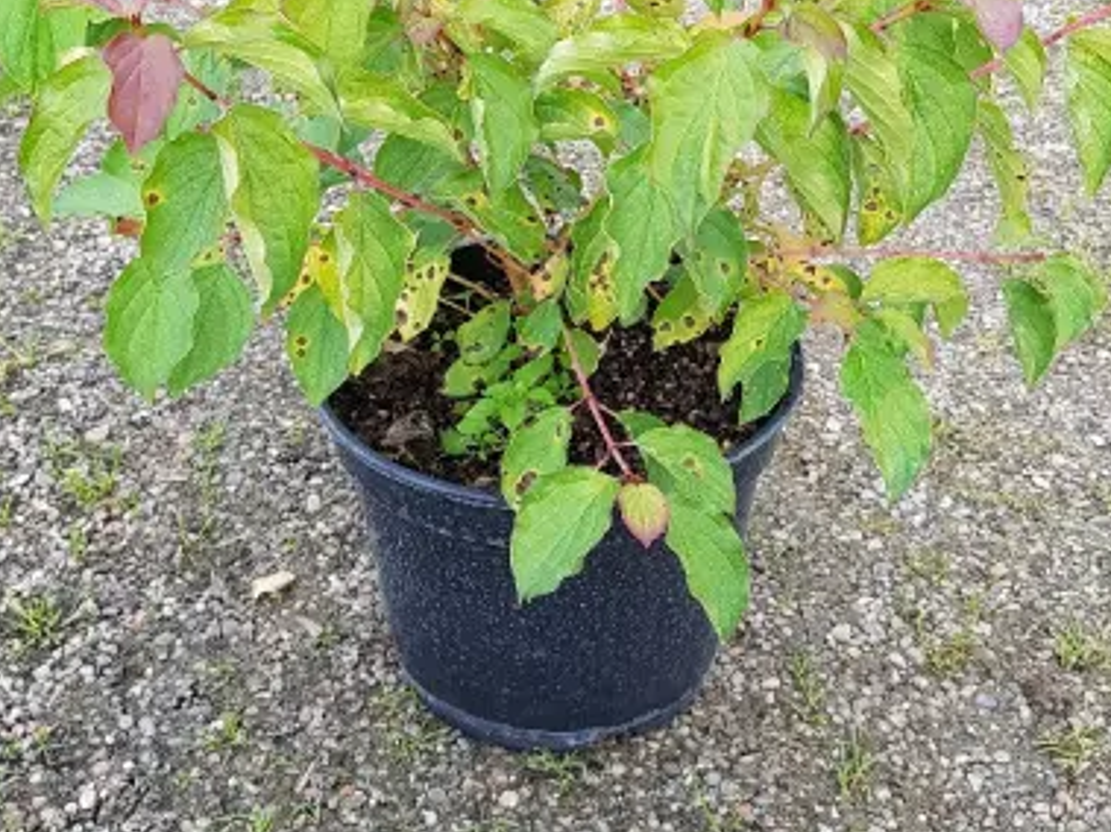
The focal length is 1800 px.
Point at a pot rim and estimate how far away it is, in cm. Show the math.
Location: (493, 496)
Opposite edges: (347, 455), (792, 408)
Apparent span = sqrt((792 - 347)**2 + (455 - 408)**2) = 447 px
Real span ~ 27.0 cm
Distance = focal length * real span / apparent span = 1800 * 27.0 / 447 = 108.7 cm
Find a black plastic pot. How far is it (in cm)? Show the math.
Location: (552, 640)
Opposite edges: (382, 581), (710, 640)
Apparent span = sqrt((710 - 382)**2 + (640 - 581)**2) = 333 px
Real span ~ 22.0 cm
Distance = focal length * real span / apparent span = 1800 * 22.0 / 333 = 118.9 cm
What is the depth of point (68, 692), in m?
1.331
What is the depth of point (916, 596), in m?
1.424
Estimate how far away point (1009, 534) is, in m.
1.483
